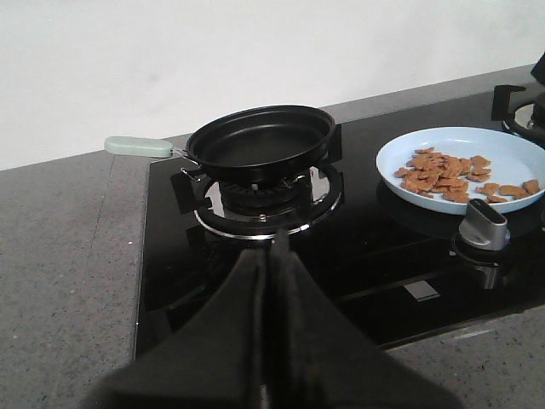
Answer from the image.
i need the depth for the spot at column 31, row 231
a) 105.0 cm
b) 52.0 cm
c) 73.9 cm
b
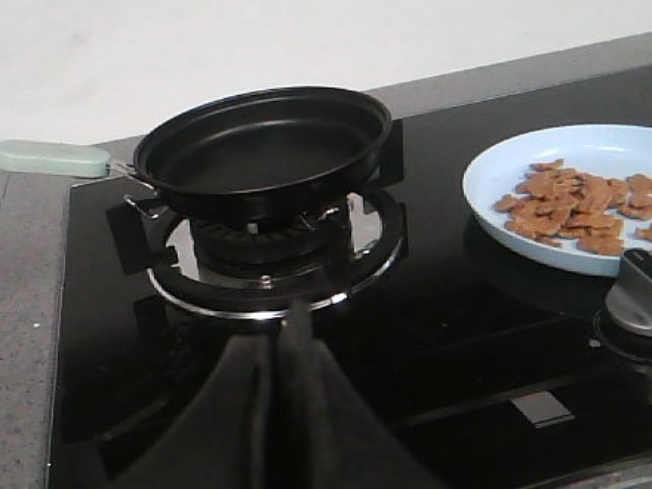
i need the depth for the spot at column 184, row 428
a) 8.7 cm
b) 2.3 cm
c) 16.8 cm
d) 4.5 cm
a
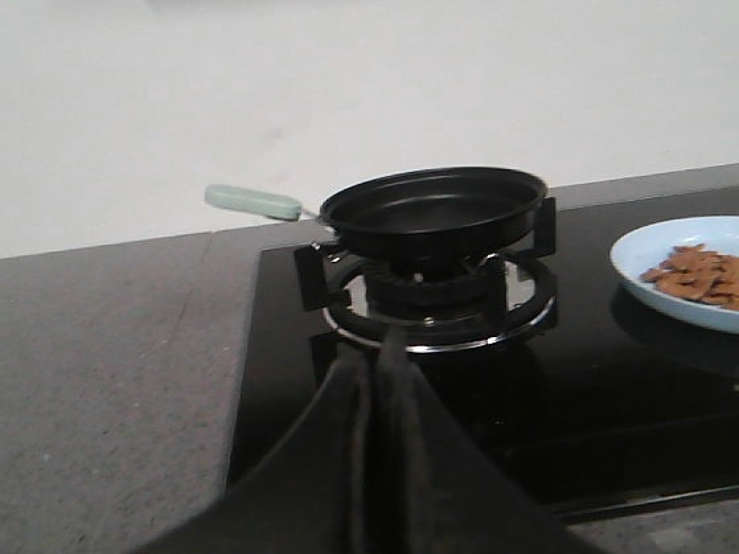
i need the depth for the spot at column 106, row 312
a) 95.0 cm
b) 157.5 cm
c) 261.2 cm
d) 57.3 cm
d
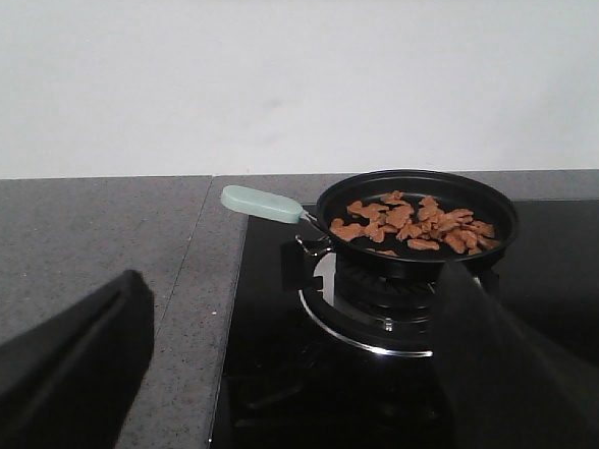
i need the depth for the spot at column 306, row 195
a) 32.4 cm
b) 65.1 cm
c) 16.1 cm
b
